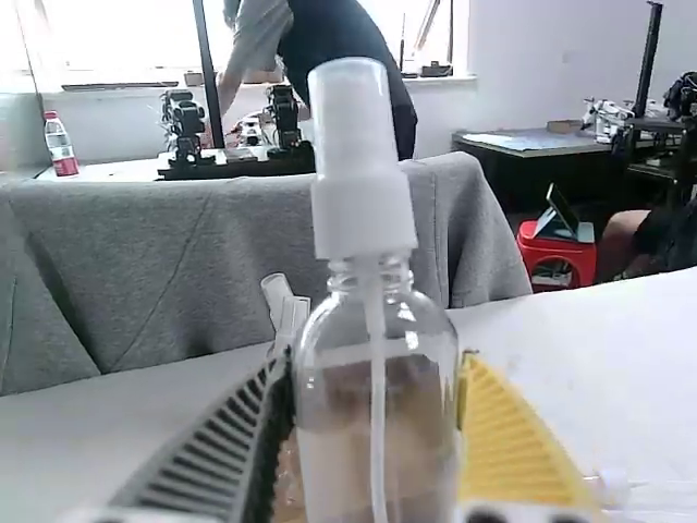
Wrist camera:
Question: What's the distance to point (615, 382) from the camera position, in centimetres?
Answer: about 45.1 cm

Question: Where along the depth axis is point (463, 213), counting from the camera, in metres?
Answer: about 0.573 m

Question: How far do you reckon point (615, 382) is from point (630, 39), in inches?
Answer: about 106.3 in

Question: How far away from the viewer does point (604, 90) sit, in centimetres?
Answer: about 257.5 cm

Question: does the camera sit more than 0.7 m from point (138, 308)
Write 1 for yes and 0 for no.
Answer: 0

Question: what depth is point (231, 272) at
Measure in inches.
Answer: about 19.7 in

